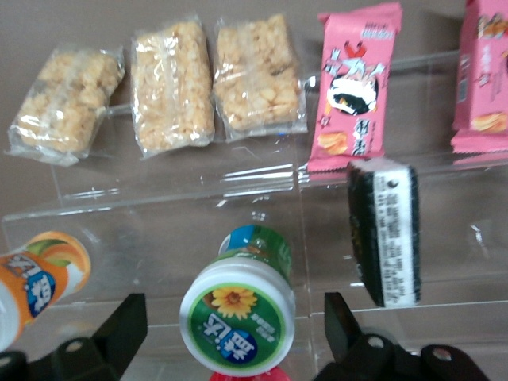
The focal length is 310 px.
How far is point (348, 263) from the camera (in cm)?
29.9
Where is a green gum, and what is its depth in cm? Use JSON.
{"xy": [238, 311], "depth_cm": 13.8}
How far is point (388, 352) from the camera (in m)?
0.091
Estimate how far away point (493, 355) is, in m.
0.300
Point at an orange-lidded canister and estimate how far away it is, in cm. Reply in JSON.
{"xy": [36, 278], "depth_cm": 18.5}
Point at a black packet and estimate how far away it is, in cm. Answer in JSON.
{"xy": [384, 230], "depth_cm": 15.3}
